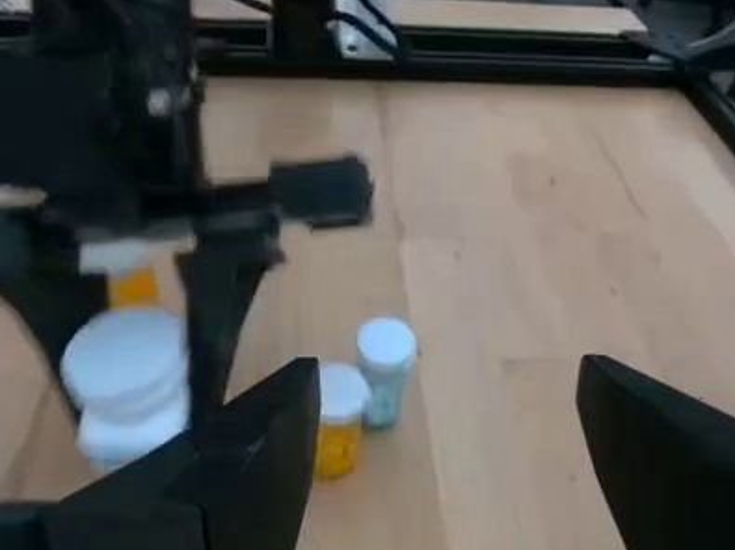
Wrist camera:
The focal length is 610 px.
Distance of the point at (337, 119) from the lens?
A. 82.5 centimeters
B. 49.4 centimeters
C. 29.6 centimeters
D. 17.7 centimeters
B.
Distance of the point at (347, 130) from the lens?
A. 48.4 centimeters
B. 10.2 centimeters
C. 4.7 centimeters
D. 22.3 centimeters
A.
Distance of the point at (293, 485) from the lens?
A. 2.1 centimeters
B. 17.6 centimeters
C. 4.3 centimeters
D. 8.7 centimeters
D.
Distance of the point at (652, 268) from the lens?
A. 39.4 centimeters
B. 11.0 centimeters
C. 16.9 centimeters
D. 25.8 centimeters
A.
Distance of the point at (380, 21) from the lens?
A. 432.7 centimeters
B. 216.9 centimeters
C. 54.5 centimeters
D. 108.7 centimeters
C.
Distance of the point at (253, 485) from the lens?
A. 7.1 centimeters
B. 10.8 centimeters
A.
